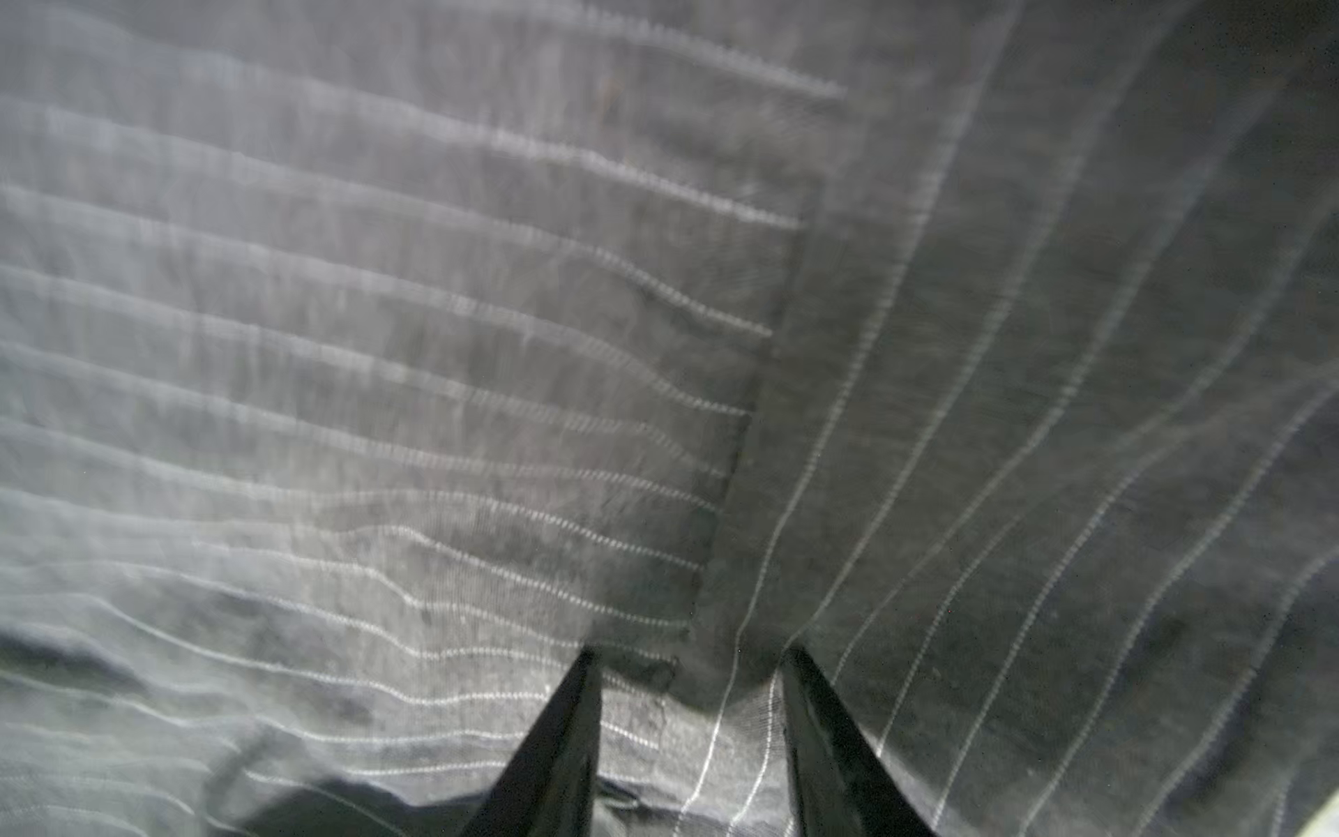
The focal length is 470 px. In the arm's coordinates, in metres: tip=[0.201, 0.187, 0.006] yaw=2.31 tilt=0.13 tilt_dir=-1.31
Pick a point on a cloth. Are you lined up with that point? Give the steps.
Cloth: at (690, 335)
Spot straight below the gripper: (677, 673)
Offset right in the picture ~ 0.003 m
Offset up in the picture ~ 0.067 m
Picture right, in the arm's axes = (cos(yaw), sin(yaw)) = (cos(2.31), sin(2.31)) = (-0.674, 0.739)
Picture up, in the arm's axes = (-sin(yaw), cos(yaw)) = (-0.739, -0.674)
Move = offset right * picture right + offset up * picture up = 0.003 * (-0.674, 0.739) + 0.067 * (-0.739, -0.674) = (-0.052, -0.043) m
Target = tip + move = (0.201, 0.187) + (-0.052, -0.043) = (0.149, 0.144) m
Length of the move = sqrt((-0.052)**2 + (-0.043)**2) = 0.067 m
Lined up (within 0.02 m)? 0.067 >= 0.02, so no
